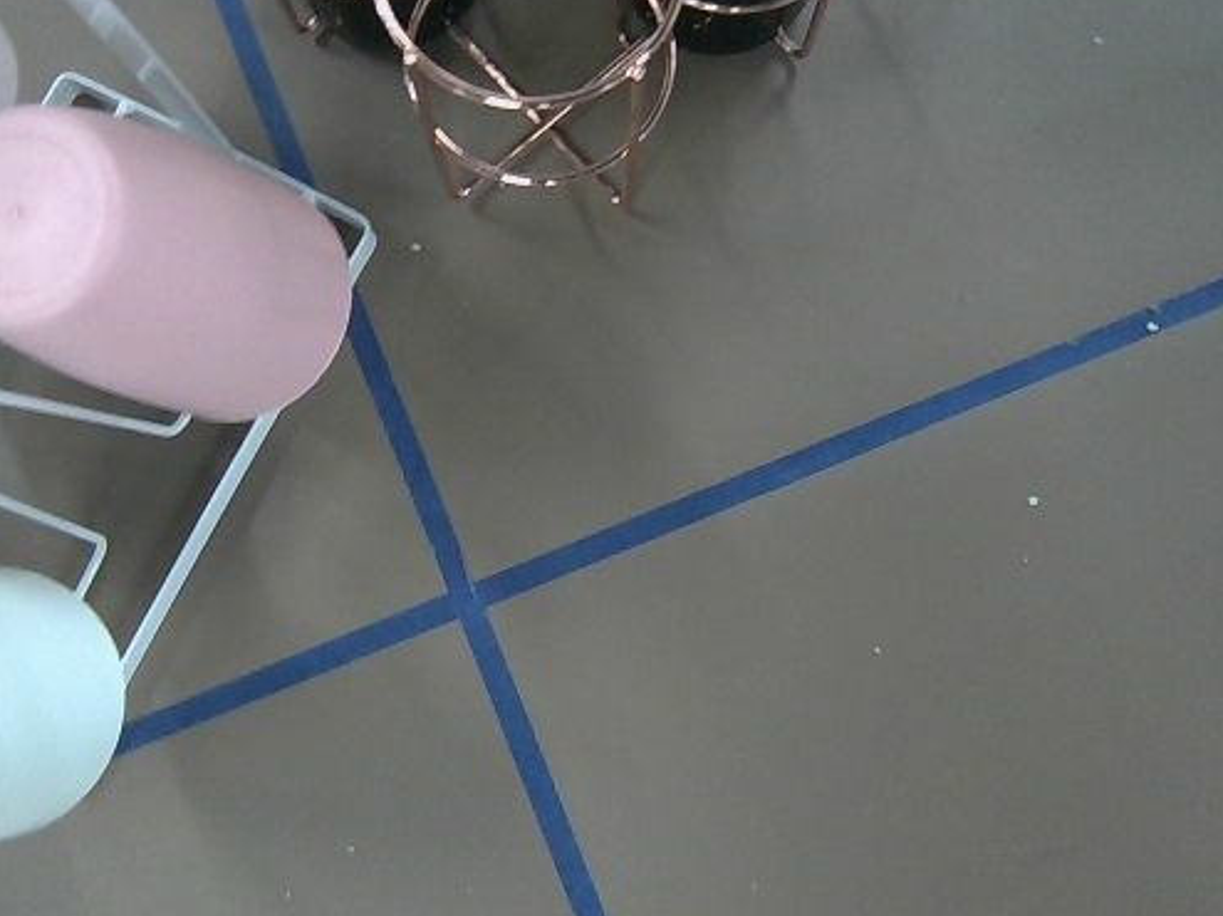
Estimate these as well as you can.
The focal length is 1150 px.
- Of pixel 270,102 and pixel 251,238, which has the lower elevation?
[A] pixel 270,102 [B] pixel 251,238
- [A] pixel 270,102
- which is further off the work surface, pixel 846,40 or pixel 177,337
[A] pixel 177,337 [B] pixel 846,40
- [A] pixel 177,337
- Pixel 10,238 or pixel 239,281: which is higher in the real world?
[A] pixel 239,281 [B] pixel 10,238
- [B] pixel 10,238
